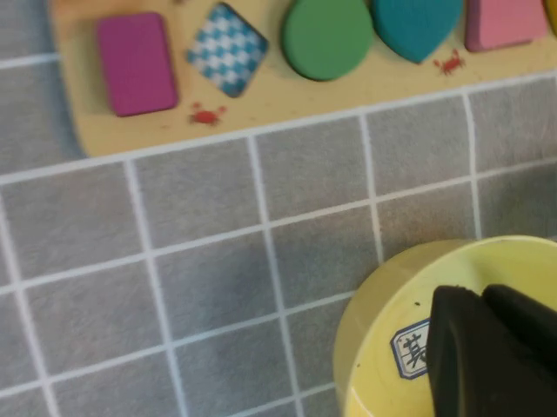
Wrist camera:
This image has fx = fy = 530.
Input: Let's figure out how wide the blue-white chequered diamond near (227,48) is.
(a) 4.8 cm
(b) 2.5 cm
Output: b
